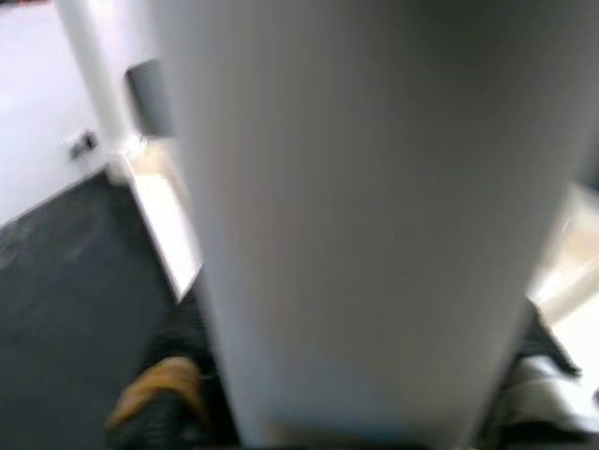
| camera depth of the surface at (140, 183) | 0.382 meters |
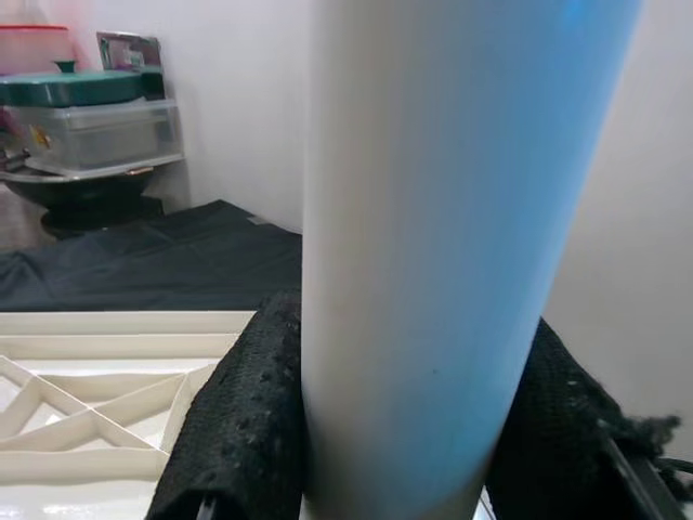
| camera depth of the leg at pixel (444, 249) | 0.053 meters |
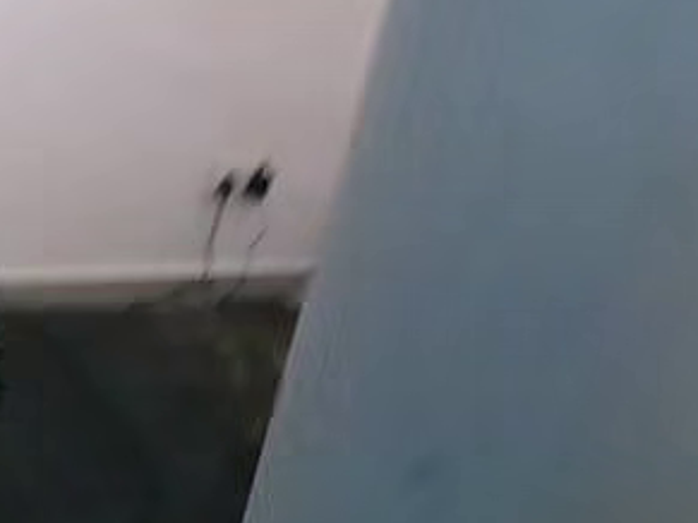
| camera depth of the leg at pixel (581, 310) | 0.063 meters |
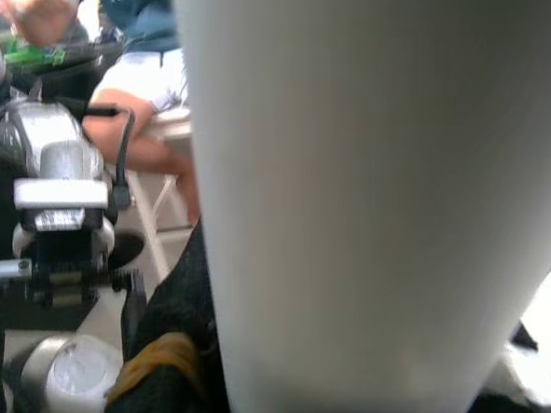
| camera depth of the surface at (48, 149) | 0.282 meters |
